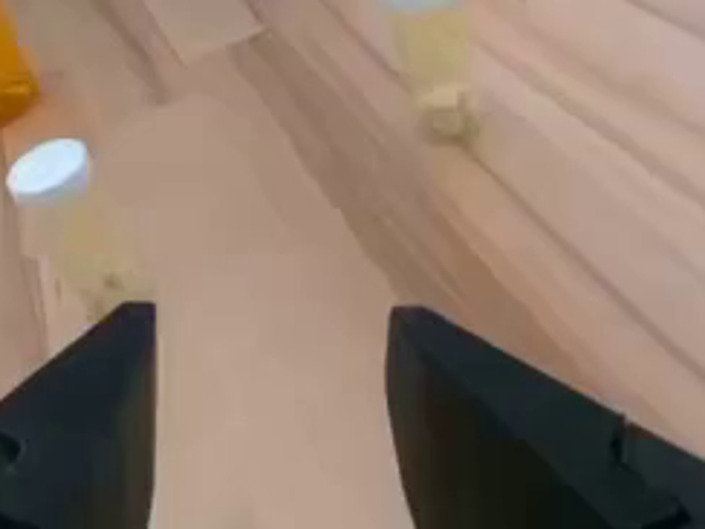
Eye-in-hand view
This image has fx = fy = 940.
Between the spot at pixel (x=573, y=432) and the spot at pixel (x=186, y=99), which is nearer the lens?
the spot at pixel (x=573, y=432)
distance from the spot at pixel (x=221, y=88) to the spot at pixel (x=186, y=99)? A rough figure will do.
about 16 mm
The spot at pixel (x=221, y=88) nearer to the lens than the spot at pixel (x=538, y=96)? True or false?
false
distance the spot at pixel (x=550, y=47) and the spot at pixel (x=590, y=13)
A rough figure will do.
about 27 mm
What's the camera's distance to the spot at pixel (x=590, y=13)? A rough figure will do.
about 379 mm
